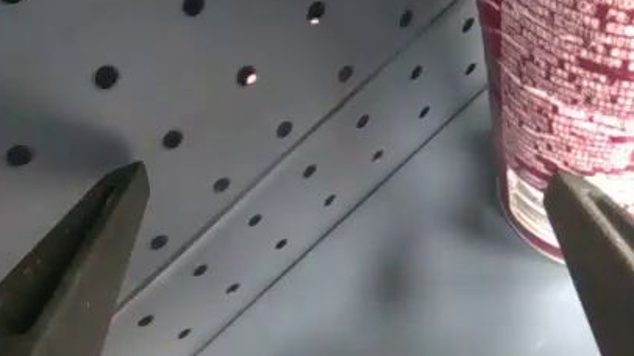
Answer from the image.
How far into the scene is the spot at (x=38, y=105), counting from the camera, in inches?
3.9 in

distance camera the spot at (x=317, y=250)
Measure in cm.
19.9 cm

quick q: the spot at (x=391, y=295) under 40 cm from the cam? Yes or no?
yes

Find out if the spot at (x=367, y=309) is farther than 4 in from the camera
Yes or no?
yes

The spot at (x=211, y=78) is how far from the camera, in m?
0.122 m

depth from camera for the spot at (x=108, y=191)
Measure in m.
0.109 m

